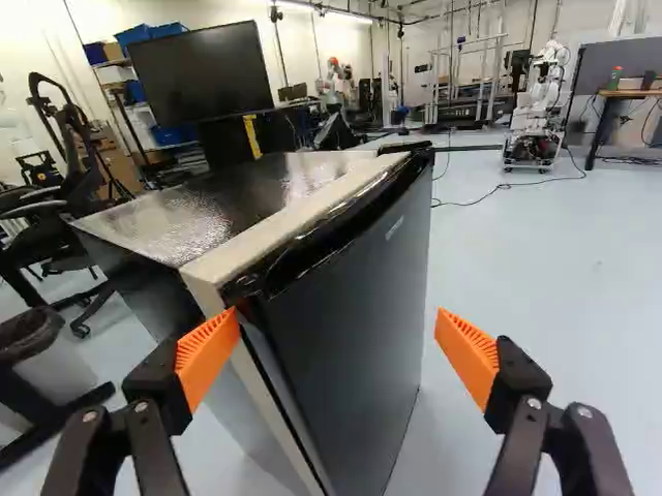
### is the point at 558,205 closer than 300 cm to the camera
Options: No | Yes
Yes

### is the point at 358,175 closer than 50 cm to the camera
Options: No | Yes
Yes

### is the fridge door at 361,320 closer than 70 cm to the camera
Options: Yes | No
Yes

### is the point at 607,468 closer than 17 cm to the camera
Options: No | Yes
Yes

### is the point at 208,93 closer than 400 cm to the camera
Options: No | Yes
Yes

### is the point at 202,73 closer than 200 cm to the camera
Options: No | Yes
No

